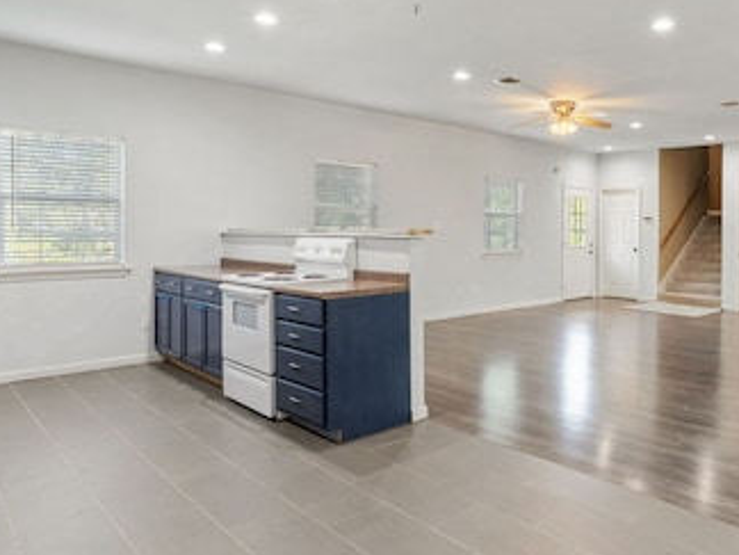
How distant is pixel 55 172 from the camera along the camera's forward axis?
5.61 meters

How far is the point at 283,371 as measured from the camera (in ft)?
13.5

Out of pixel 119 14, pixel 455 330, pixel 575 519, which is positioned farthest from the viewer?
pixel 455 330

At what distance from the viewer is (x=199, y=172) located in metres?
6.19

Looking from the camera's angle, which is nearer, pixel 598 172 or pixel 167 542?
pixel 167 542

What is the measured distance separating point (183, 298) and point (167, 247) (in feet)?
2.82

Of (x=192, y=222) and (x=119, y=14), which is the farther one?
(x=192, y=222)

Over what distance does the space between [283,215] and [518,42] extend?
337 cm

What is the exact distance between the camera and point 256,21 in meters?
4.30

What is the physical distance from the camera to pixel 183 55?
17.5ft

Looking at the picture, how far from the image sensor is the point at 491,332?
7181 mm

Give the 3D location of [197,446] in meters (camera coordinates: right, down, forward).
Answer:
(-0.95, 0.97, 3.92)

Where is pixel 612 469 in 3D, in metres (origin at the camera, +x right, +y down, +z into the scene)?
(1.35, 1.05, 3.11)

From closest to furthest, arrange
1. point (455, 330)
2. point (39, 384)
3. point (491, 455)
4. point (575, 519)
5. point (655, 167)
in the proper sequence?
point (575, 519) < point (491, 455) < point (39, 384) < point (455, 330) < point (655, 167)

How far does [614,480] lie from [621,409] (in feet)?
3.88

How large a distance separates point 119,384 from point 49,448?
1354 mm

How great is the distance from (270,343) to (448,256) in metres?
4.45

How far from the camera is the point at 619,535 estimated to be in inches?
97.4

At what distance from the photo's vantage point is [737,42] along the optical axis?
3.80 meters

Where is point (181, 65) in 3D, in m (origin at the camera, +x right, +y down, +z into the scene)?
(-1.62, -1.95, 5.65)

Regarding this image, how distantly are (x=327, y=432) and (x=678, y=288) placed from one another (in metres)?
8.36

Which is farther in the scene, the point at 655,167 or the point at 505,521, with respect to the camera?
the point at 655,167

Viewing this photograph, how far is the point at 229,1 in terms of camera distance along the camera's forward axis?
3936 mm
